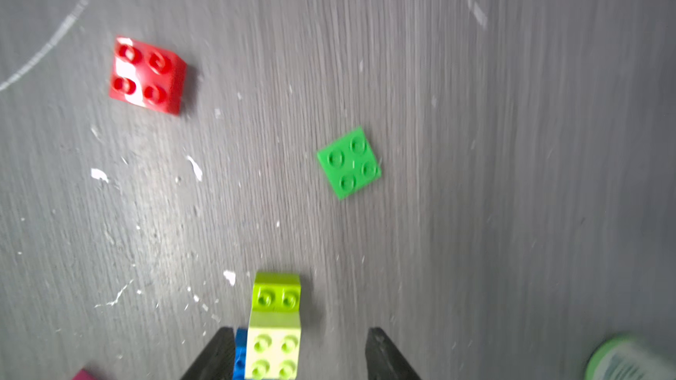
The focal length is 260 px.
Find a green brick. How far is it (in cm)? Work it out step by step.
Pixel: (347, 159)
Opposite edges: (337, 140), (363, 187)
Span in pixels = √((363 - 337)² + (187 - 140)²) = 54 px
Physical span ≈ 3.2 cm
Depth = focal length × physical span / span in pixels = 260 × 3.2 / 54 = 15.4 cm
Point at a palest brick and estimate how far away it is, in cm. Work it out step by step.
Pixel: (272, 353)
Opposite edges: (247, 344), (299, 347)
Span in pixels = √((299 - 247)² + (347 - 344)²) = 52 px
Physical span ≈ 3.0 cm
Depth = focal length × physical span / span in pixels = 260 × 3.0 / 52 = 15.0 cm
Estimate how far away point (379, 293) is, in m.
0.198
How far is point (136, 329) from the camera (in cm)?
18.5
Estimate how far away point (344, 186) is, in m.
0.164
